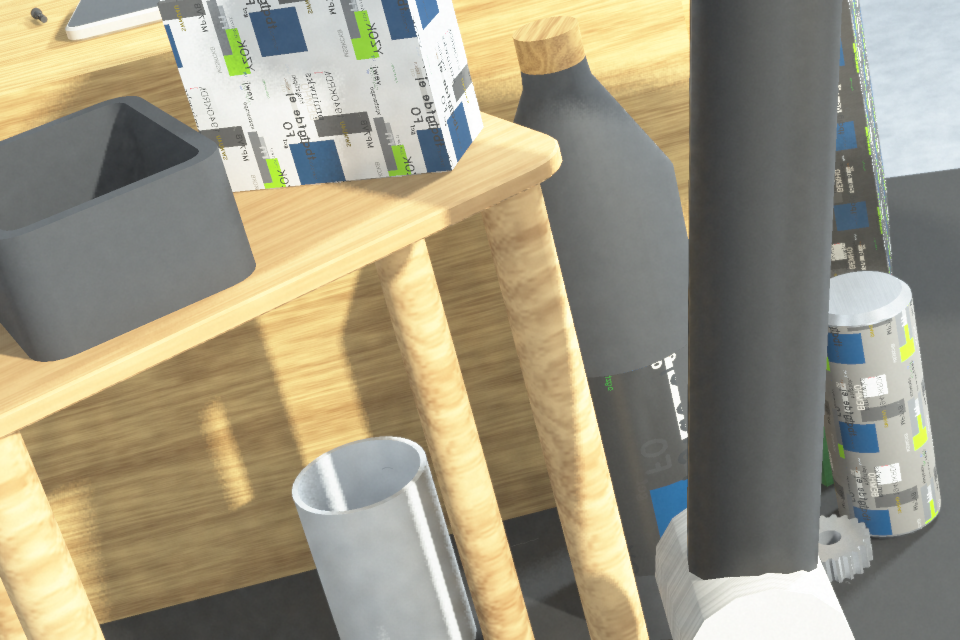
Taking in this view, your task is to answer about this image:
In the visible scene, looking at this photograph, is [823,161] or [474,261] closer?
[823,161]

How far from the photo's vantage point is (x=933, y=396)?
3.393 ft

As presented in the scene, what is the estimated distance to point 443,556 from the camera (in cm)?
89.9

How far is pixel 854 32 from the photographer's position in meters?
1.05

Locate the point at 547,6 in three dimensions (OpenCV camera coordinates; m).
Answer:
(0.034, -0.158, 0.897)

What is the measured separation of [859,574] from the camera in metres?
0.90

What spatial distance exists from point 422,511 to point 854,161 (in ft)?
1.20

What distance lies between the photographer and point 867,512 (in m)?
0.92

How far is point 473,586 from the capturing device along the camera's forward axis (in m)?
0.88

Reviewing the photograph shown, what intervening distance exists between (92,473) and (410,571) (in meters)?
0.21

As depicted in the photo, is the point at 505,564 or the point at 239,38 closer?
the point at 239,38

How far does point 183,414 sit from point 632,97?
0.980 ft

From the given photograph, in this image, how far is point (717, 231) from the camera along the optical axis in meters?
0.56

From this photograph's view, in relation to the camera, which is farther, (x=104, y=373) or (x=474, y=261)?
(x=474, y=261)

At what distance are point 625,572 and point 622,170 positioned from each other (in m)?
0.18

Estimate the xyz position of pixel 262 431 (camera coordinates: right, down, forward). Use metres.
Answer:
(-0.120, 0.062, 0.985)

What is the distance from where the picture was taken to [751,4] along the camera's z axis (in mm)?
521

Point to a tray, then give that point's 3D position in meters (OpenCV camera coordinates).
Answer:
(115, 235), at (-0.125, -0.029, 0.612)
